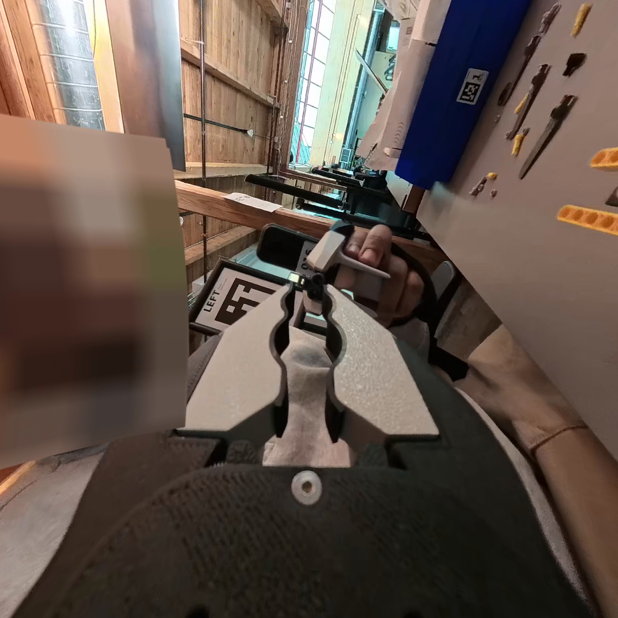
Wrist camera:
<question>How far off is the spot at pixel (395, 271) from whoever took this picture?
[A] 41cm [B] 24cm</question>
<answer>[B] 24cm</answer>
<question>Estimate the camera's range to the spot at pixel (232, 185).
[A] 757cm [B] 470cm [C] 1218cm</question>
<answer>[B] 470cm</answer>
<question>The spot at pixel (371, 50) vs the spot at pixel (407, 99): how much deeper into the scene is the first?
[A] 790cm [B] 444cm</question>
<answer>[B] 444cm</answer>
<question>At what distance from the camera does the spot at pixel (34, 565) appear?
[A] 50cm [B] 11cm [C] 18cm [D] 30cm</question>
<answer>[C] 18cm</answer>
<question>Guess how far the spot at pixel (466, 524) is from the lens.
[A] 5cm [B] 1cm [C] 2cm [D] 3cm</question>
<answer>[A] 5cm</answer>
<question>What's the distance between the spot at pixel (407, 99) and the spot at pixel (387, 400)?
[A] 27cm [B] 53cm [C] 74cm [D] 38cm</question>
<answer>[B] 53cm</answer>
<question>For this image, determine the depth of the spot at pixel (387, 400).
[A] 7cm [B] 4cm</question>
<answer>[A] 7cm</answer>
